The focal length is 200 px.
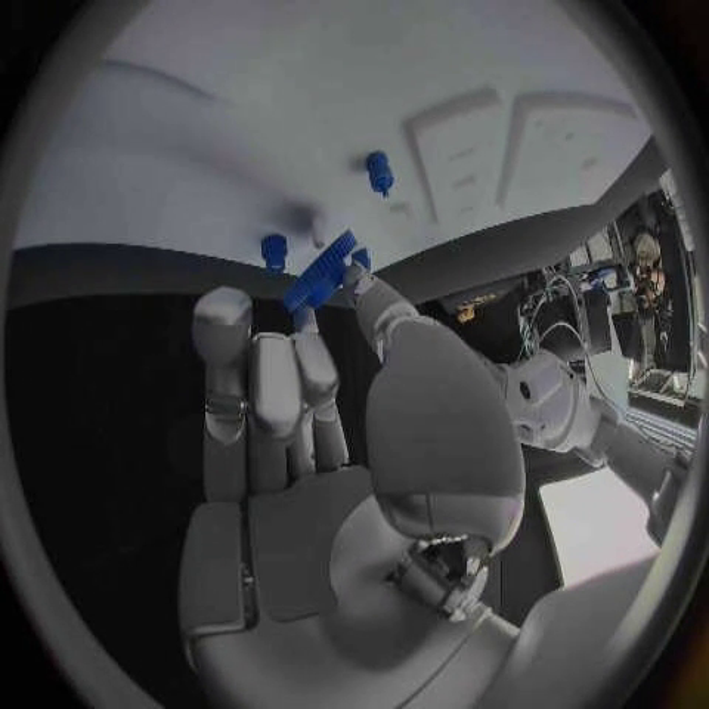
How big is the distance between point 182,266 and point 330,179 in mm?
149

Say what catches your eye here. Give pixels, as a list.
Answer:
- board [223,133]

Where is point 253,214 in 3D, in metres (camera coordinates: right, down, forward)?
(-0.066, -0.077, 0.115)

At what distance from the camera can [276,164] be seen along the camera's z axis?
8.5 cm

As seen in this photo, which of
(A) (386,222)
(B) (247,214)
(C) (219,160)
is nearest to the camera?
(C) (219,160)

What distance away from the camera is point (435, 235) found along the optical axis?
0.641 feet

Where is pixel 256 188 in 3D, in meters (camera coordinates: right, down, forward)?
(-0.056, -0.079, 0.095)

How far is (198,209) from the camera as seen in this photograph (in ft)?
0.294

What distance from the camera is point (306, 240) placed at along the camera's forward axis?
16.4cm

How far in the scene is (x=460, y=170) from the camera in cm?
9.9

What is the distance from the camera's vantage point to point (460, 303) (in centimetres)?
154.4

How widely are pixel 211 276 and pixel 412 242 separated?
0.741 feet

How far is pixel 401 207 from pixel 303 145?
94mm

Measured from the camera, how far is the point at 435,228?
180 mm

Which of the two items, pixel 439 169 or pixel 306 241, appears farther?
pixel 306 241

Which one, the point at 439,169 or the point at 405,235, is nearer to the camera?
the point at 439,169

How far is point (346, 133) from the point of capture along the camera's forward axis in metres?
0.077

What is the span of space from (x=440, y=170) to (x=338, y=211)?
0.078 metres
